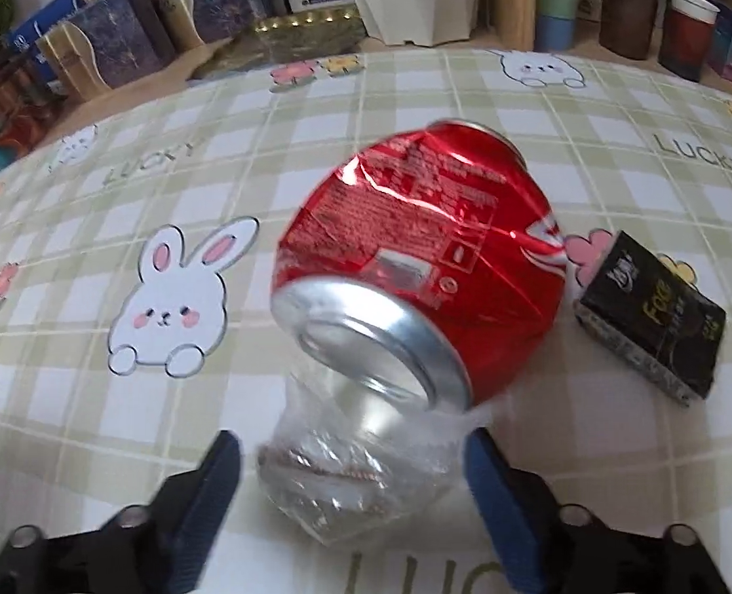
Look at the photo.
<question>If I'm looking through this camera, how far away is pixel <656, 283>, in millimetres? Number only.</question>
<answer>131</answer>
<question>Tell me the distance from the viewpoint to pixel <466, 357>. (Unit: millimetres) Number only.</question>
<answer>99</answer>
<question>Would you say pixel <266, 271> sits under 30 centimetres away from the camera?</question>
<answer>yep</answer>
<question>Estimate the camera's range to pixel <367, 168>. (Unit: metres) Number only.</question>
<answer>0.149</answer>
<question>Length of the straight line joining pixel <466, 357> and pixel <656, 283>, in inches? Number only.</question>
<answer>3.9</answer>
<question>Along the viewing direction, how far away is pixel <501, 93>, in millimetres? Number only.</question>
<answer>249</answer>
